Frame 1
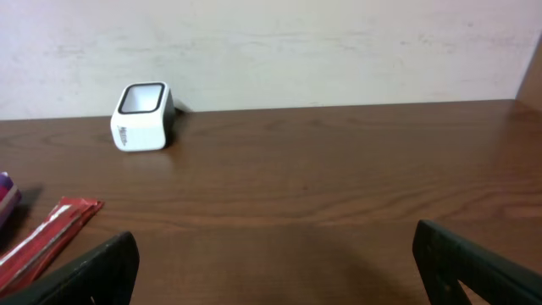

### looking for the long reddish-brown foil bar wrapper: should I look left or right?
left

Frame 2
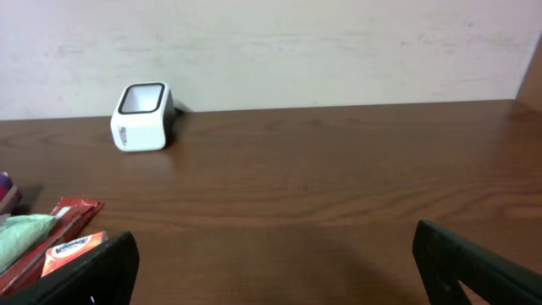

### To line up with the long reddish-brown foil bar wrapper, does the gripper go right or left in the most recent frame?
left

